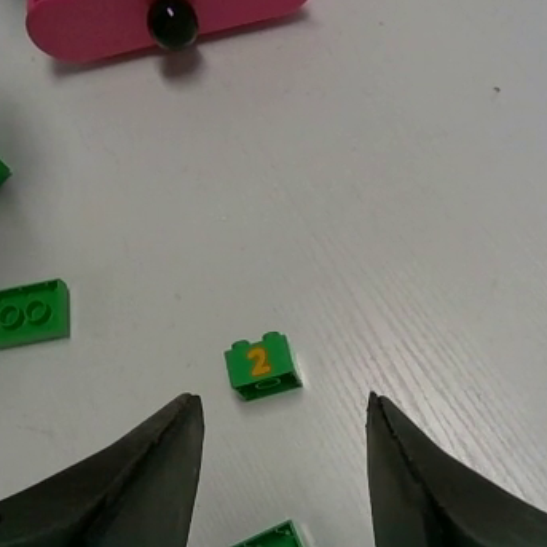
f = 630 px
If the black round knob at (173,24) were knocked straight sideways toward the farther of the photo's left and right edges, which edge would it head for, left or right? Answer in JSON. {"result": "right"}
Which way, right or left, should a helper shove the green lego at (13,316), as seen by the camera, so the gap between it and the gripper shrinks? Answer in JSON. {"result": "right"}
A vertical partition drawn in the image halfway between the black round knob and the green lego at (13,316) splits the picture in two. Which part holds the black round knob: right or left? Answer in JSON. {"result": "right"}
